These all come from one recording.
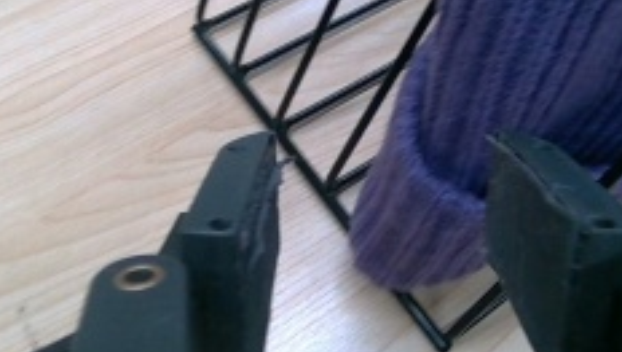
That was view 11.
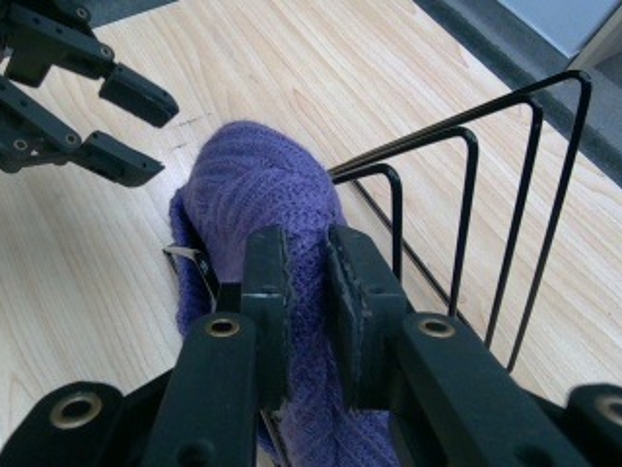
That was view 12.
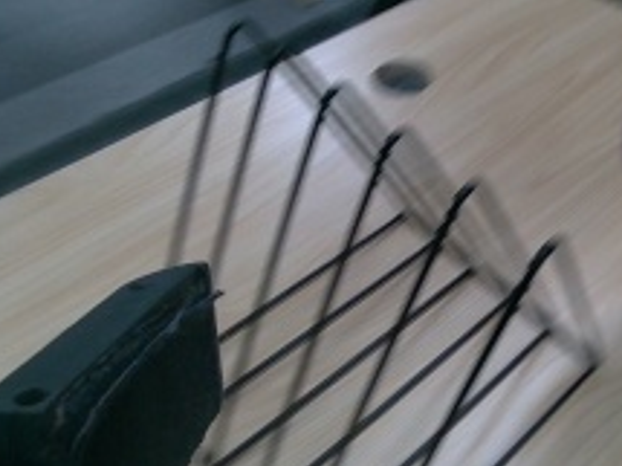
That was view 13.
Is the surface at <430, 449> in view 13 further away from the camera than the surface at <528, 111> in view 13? No
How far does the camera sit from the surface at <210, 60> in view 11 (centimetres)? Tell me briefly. Approximately 23.8 cm.
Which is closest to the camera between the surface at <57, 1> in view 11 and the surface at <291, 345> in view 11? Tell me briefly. The surface at <291, 345> in view 11 sits closer.
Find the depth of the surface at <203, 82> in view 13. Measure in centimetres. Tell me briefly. About 153.9 cm from the camera.
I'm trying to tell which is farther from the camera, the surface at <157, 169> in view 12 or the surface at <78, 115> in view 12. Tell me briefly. The surface at <78, 115> in view 12, it's more distant.
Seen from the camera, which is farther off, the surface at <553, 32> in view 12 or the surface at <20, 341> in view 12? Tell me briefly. The surface at <553, 32> in view 12 is deeper.
